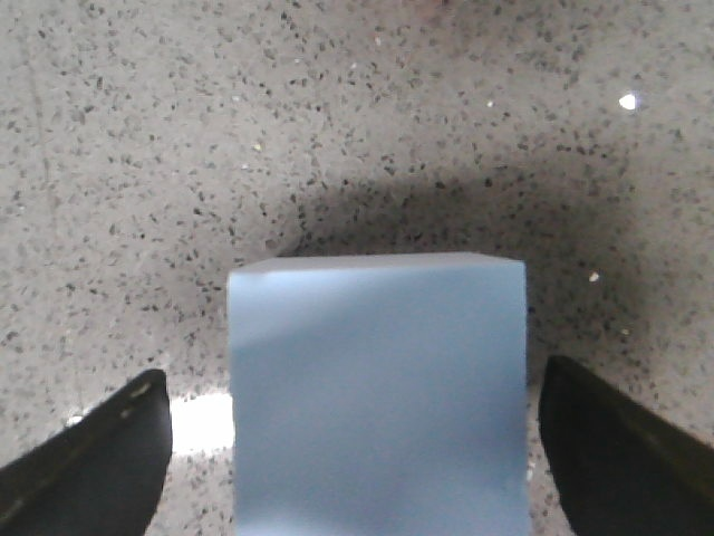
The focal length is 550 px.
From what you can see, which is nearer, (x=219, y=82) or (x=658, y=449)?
(x=658, y=449)

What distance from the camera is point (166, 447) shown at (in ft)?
0.368

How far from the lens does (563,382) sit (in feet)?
0.347

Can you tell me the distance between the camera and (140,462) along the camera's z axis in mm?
99

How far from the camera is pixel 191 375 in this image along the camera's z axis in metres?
0.172

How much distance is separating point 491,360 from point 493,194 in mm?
71

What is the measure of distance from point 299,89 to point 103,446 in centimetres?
11.8

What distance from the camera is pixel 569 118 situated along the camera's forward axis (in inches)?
6.69

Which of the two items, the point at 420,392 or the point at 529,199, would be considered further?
the point at 529,199

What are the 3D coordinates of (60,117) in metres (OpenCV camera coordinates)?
(-0.090, -0.042, 0.170)

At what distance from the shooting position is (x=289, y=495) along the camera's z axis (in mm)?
115

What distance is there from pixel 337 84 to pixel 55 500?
13.3 centimetres

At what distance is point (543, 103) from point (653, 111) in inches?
1.31

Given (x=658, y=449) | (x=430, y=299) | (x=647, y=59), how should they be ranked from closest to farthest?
(x=658, y=449), (x=430, y=299), (x=647, y=59)

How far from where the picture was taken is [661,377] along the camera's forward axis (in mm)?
172

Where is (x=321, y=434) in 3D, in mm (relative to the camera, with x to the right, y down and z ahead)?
(-7, 37, 115)

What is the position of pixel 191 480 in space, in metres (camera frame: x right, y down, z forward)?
(-0.051, 0.071, 0.173)

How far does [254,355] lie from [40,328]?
9.6 cm

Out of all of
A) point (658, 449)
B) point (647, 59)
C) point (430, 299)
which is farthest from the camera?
point (647, 59)

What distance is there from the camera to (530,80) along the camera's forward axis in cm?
17.0

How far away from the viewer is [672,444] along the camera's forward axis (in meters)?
0.080

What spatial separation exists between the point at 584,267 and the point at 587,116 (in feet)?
0.152
